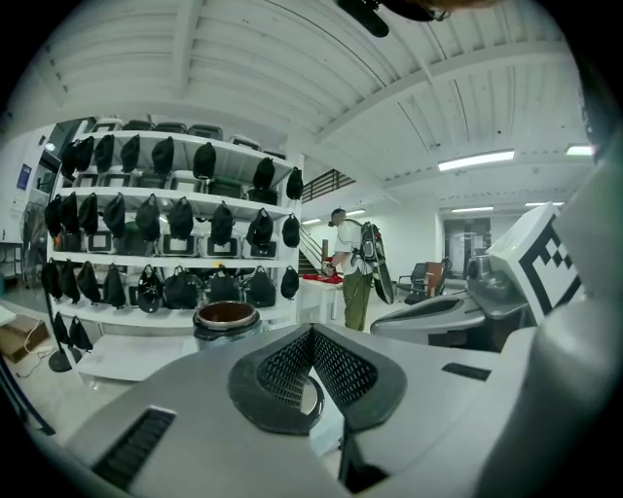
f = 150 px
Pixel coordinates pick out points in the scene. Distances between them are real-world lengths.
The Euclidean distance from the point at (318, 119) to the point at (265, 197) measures 149 cm.
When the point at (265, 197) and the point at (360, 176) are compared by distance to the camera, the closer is the point at (265, 197).
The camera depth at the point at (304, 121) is 165 cm.
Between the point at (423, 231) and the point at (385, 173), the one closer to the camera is the point at (385, 173).
